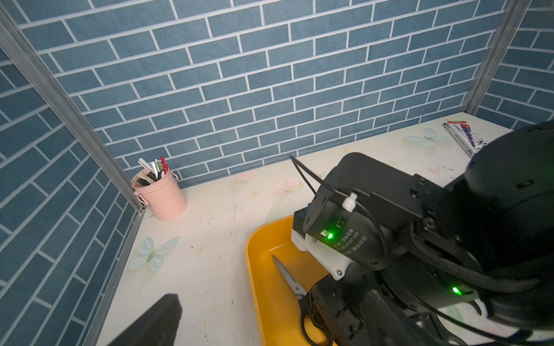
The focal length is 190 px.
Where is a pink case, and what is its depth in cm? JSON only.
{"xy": [162, 196], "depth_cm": 50.5}
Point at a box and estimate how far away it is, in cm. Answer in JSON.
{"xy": [472, 143], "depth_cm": 53.7}
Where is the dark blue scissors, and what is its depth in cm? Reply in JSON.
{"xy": [287, 276], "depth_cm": 35.2}
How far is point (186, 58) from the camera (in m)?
0.470
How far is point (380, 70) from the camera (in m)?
0.584
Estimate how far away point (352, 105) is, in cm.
63.2
